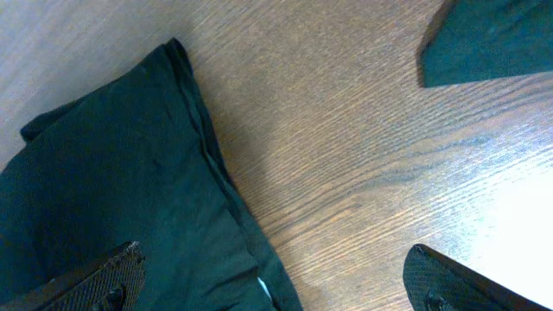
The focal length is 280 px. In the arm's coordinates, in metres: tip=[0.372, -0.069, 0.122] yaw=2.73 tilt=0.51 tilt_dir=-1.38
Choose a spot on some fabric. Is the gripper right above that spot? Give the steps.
Fabric: at (492, 41)
Going straight down, the gripper lands at: (325, 196)
Gap right in the image ≈ 0.109 m
Gap up in the image ≈ 0.108 m
Image right, in the arm's axes = (cos(yaw), sin(yaw)) = (cos(2.73), sin(2.73)) = (-0.916, 0.400)
Image up, in the arm's axes = (-sin(yaw), cos(yaw)) = (-0.400, -0.916)
Move = gap right × image right + gap up × image up = 0.109 × (-0.916, 0.400) + 0.108 × (-0.400, -0.916) = (-0.143, -0.055) m
Goal = tip + move = (0.372, -0.069) + (-0.143, -0.055) = (0.229, -0.124) m
Length of the move = √((-0.143)² + (-0.055)²) = 0.153 m
Lined up (within 0.02 m)? 0.153 ≥ 0.02, so no
